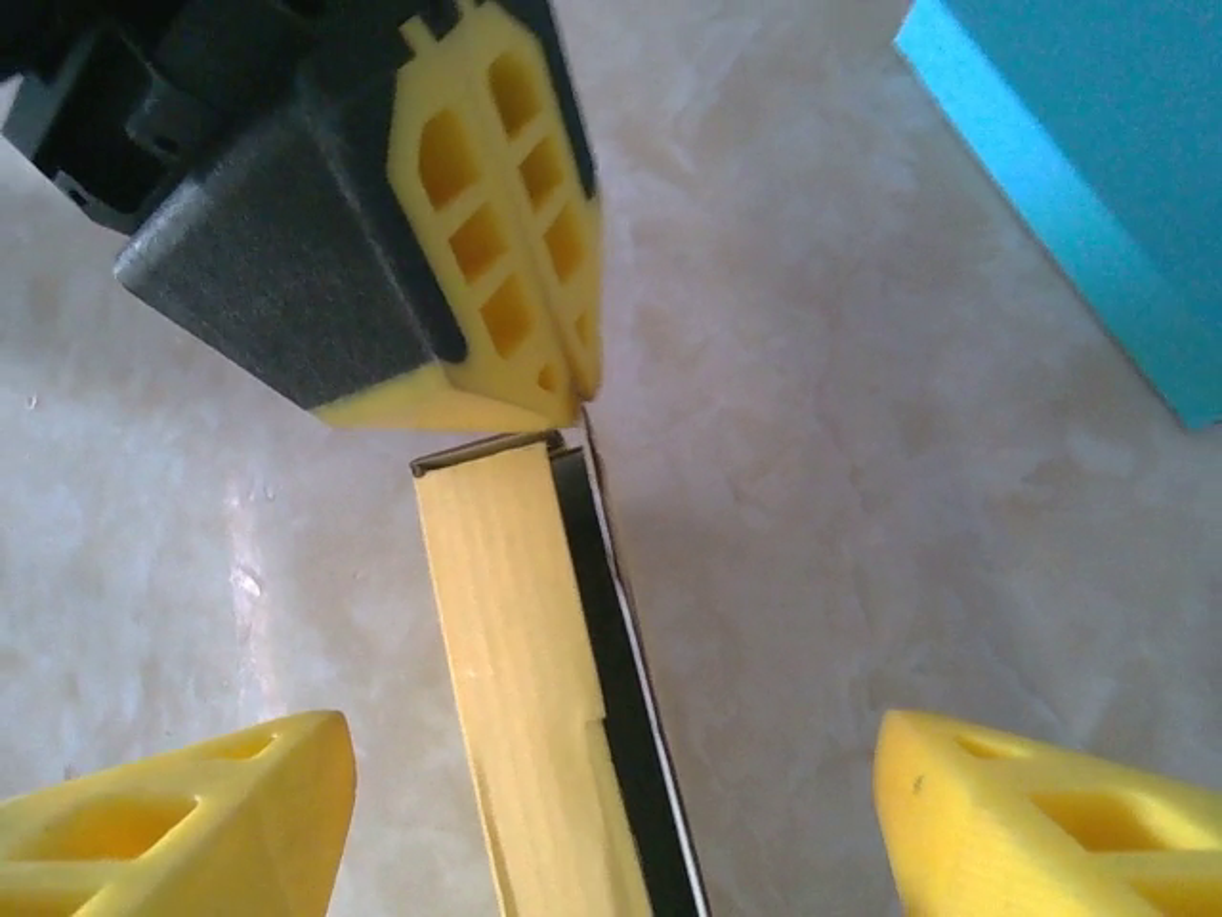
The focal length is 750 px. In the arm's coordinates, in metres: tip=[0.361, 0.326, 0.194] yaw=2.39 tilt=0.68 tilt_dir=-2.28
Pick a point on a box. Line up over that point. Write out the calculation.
Box: pixel (501, 650)
Going straight down, the gripper lands at: (622, 715)
Offset right in the picture ≈ -0.022 m
Offset up in the picture ≈ 0.012 m
Picture right, in the arm's axes = (cos(yaw), sin(yaw)) = (cos(2.39), sin(2.39)) = (-0.731, 0.683)
Picture up, in the arm's axes = (-sin(yaw), cos(yaw)) = (-0.683, -0.731)
Move = offset right * picture right + offset up * picture up = -0.022 * (-0.731, 0.683) + 0.012 * (-0.683, -0.731) = (0.008, -0.024) m
New position = tip + move = (0.361, 0.326) + (0.008, -0.024) = (0.369, 0.302) m
Distance to move = sqrt(0.008^2 + (-0.024)^2) = 0.025 m
Lined up already (within 0.02 m)? 0.025 >= 0.02, so no
